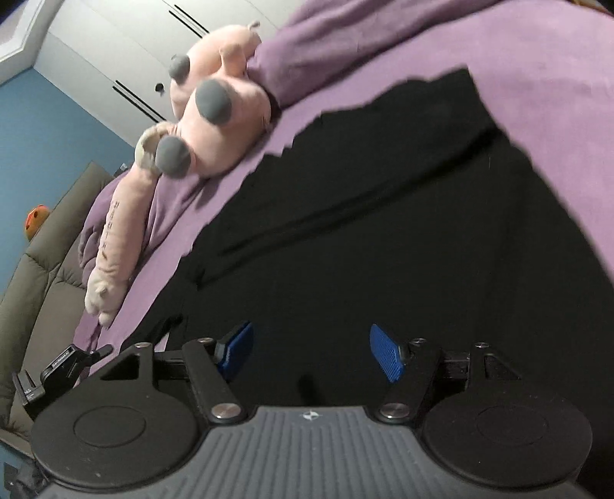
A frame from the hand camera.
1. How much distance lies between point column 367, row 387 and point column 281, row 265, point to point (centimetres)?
14.5 cm
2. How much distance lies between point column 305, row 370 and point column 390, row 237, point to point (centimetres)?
10.6 cm
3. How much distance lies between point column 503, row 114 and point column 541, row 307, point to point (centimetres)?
16.8 cm
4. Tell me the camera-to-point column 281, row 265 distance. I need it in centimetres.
26.0 cm
